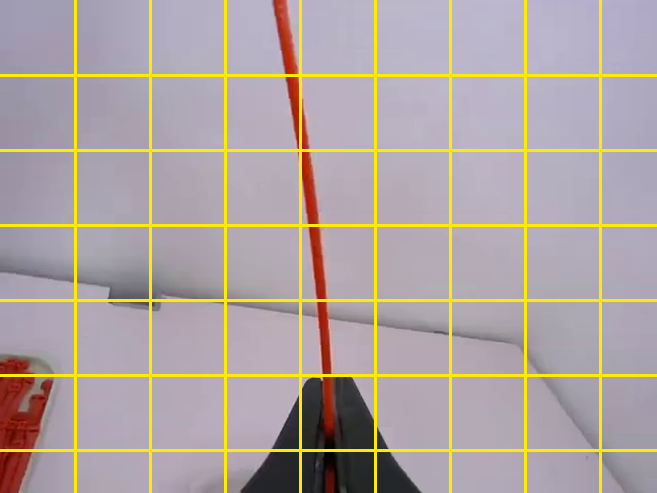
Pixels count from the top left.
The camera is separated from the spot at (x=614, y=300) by 76.2 centimeters.
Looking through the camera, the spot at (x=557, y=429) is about 72.8 centimeters away.
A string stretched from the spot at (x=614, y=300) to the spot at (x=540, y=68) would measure 49.0 centimeters.
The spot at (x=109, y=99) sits 42.0 centimeters from the camera.
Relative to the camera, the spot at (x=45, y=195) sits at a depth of 46.5 centimeters.
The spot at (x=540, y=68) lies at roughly 52.3 centimeters from the camera.
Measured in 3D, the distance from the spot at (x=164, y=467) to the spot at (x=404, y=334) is 47.4 centimeters.
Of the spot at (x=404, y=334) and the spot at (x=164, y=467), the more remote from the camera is the spot at (x=404, y=334).
